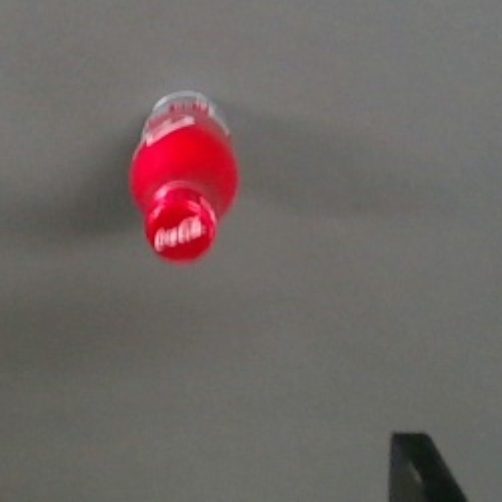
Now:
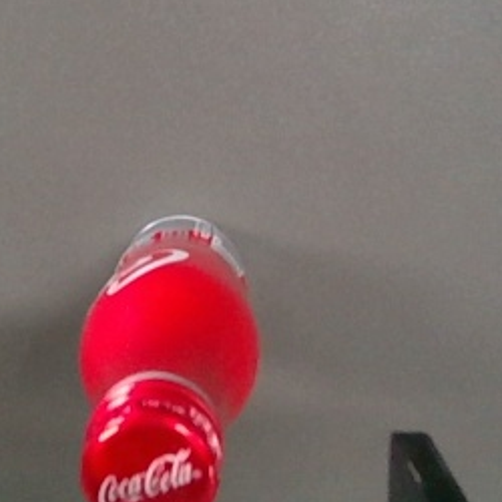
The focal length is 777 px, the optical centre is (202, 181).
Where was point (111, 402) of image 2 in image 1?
[158, 197]
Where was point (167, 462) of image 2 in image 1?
[189, 220]
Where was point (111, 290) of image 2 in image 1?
[148, 142]
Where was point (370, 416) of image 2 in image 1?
[317, 231]
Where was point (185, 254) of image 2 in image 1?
[192, 119]
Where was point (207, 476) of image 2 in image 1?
[209, 233]
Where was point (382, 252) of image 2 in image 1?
[327, 118]
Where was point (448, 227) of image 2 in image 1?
[374, 100]
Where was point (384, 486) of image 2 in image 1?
[326, 279]
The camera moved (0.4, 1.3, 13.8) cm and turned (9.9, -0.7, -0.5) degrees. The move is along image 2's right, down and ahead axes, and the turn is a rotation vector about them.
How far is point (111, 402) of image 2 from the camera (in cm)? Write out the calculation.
In image 1: (158, 197)
Lens distortion: small
With the camera's turn undone = (158, 197) rotated by (-9.9, 0.7, 0.5) degrees = (166, 333)
Parallax in y = 333 - 402 = -69 px
Pixels from centre = 333 - 181 = 152 px
Depth = (focal length * move down - pixels from centre * move ahead) / parallax = (777 * 1.3 - 152 * 13.8) / (-69) = (1010.1 - 2097.6) / (-69) = -1087.5 / (-69) = 15.8 cm
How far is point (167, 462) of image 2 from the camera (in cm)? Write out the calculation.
In image 1: (189, 220)
Lens distortion: small
With the camera's turn undone = (189, 220) rotated by (-9.9, 0.7, 0.5) degrees = (197, 357)
Parallax in y = 357 - 462 = -105 px
Pixels from centre = 357 - 181 = 176 px
Depth = (focal length * move down - pixels from centre * move ahead) / parallax = (777 * 1.3 - 176 * 13.8) / (-105) = (1010.1 - 2428.8) / (-105) = -1418.7 / (-105) = 13.5 cm
